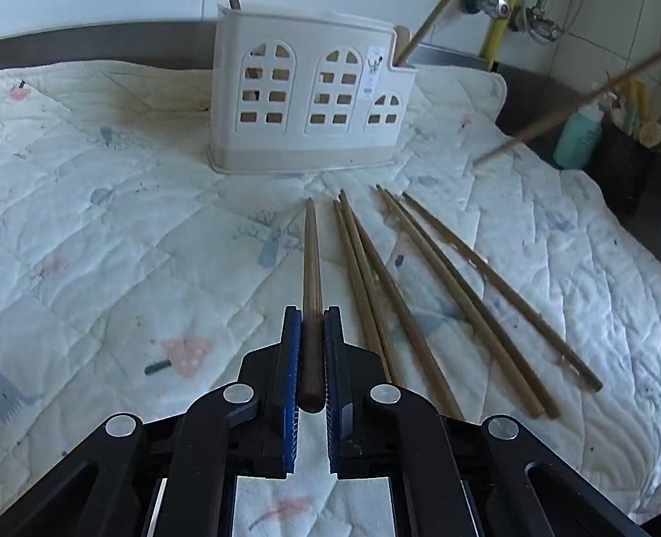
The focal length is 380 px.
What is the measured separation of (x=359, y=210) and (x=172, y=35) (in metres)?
0.284

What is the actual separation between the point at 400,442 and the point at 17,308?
0.729ft

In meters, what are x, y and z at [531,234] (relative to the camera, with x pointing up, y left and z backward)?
(0.028, -0.200, -0.342)

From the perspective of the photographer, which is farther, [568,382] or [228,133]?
[228,133]

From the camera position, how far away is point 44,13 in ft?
0.862

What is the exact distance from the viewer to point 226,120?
0.959 feet

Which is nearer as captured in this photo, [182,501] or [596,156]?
[182,501]

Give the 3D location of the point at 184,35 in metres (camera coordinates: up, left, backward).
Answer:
(0.254, 0.161, -0.342)

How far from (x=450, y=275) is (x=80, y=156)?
13.45 inches

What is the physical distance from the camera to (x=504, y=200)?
0.387m

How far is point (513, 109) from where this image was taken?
2.007 feet

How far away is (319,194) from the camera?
0.323 meters

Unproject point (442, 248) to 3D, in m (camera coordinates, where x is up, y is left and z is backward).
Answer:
(0.015, -0.090, -0.298)

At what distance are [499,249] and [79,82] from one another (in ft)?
1.497

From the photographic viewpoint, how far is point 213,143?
31.7 centimetres

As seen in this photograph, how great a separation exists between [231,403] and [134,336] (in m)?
0.137

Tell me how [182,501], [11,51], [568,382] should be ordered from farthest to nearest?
[11,51] > [568,382] > [182,501]

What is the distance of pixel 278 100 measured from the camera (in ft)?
0.957

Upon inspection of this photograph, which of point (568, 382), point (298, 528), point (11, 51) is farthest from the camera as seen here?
point (11, 51)

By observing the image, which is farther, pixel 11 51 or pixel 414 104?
pixel 414 104

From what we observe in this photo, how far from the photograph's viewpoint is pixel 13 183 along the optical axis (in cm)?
24.7

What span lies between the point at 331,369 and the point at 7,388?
0.172 meters

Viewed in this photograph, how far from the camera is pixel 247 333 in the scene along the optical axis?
0.205m
